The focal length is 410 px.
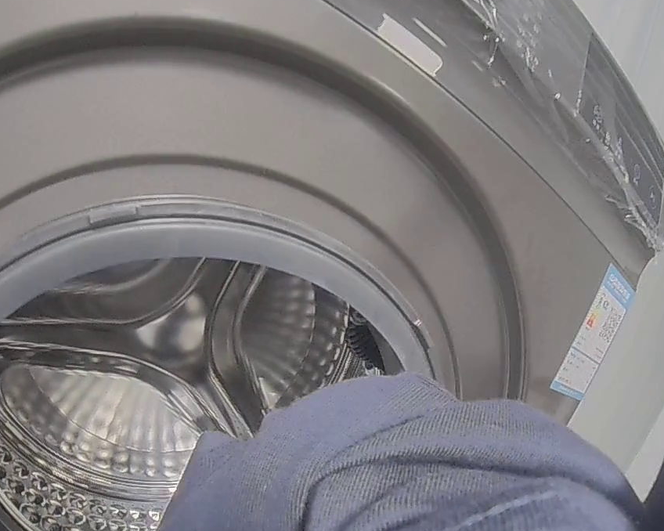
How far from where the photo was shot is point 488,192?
0.708 ft

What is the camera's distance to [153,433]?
465 millimetres

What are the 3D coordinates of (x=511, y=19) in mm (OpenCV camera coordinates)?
(90, -132, 190)

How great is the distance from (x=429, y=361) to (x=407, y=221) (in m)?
0.084

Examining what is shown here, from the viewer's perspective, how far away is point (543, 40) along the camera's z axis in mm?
203

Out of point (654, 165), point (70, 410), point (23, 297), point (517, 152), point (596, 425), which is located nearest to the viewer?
point (23, 297)

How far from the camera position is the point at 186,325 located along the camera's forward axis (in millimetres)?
453

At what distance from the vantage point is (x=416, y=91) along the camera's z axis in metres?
0.184

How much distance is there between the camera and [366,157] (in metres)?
0.193

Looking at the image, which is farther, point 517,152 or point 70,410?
point 70,410

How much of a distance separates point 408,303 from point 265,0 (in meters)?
0.157

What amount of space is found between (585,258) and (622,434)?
1835 mm

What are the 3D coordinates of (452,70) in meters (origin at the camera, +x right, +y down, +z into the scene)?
(0.057, -0.097, 0.188)

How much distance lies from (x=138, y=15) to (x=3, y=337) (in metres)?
0.418

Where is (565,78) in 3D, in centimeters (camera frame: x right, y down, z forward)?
(13.4, -11.5, 21.3)

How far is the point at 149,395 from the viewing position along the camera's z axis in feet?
1.518

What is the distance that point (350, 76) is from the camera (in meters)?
0.173

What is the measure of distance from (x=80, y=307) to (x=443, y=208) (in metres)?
0.394

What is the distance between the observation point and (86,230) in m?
0.148

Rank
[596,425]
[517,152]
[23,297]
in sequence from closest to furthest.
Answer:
[23,297], [517,152], [596,425]

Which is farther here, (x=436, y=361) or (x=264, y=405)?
(x=264, y=405)

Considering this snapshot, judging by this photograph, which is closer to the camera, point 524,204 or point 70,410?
point 524,204

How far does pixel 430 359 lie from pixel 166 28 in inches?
8.21
